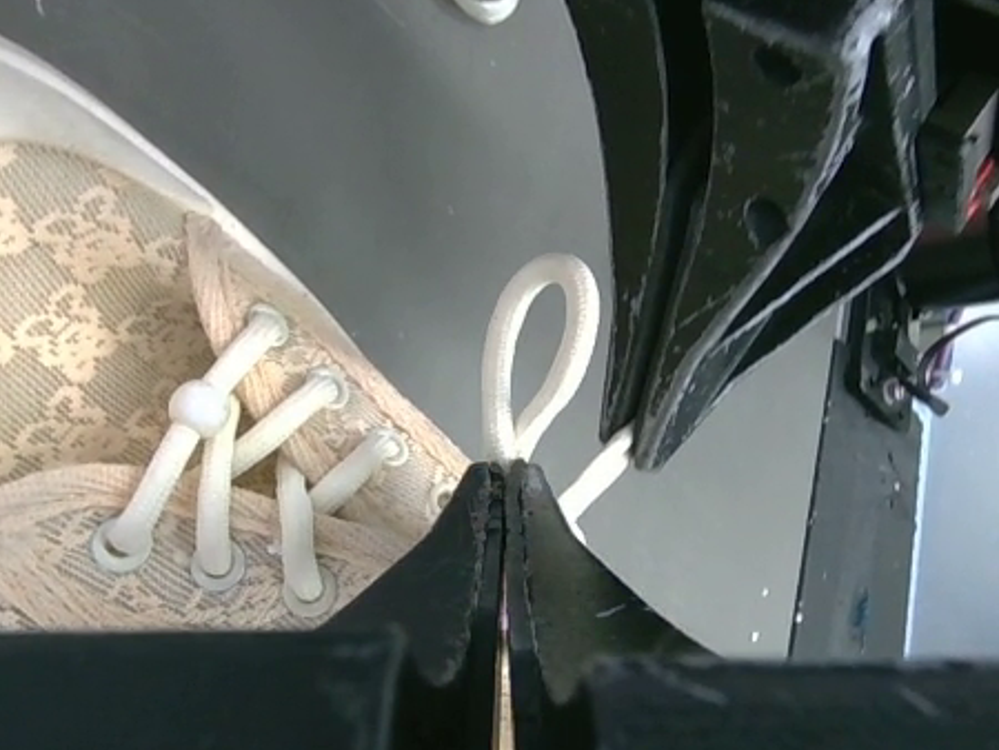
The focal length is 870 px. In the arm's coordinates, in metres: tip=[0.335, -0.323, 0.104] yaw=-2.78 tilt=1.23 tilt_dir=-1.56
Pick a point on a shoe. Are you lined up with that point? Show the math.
Shoe: pixel (72, 411)
Spot straight below the gripper: (424, 492)
Gap right in the picture ≈ -0.055 m
Gap up in the picture ≈ 0.013 m
Picture right, in the arm's axes = (cos(yaw), sin(yaw)) = (cos(-2.78), sin(-2.78)) = (-0.935, -0.354)
Picture up, in the arm's axes = (-sin(yaw), cos(yaw)) = (0.354, -0.935)
Move = gap right × picture right + gap up × picture up = -0.055 × (-0.935, -0.354) + 0.013 × (0.354, -0.935) = (0.056, 0.007) m
New position = tip + move = (0.335, -0.323) + (0.056, 0.007) = (0.391, -0.316) m
Length of the move = √(0.056² + 0.007²) = 0.056 m
Lined up (within 0.02 m)? 0.056 ≥ 0.02, so no
